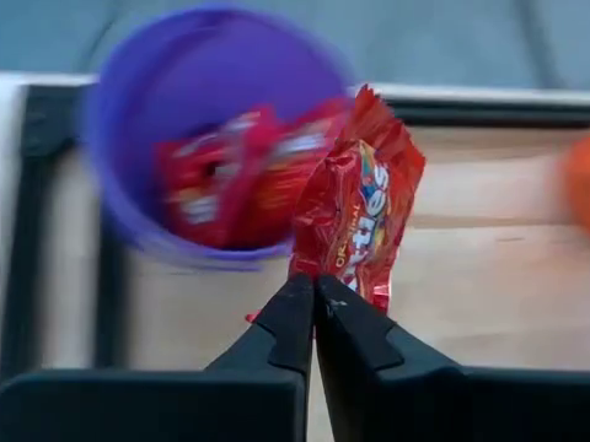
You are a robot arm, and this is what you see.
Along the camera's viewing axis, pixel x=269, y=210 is 223 millimeters out.
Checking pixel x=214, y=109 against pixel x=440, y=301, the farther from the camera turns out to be pixel x=440, y=301.
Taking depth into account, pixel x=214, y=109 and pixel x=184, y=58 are 38 millimeters apart.
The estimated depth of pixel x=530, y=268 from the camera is 349 millimeters.
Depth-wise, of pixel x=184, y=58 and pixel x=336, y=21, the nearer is pixel x=184, y=58.
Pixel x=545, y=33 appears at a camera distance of 1693 millimeters.
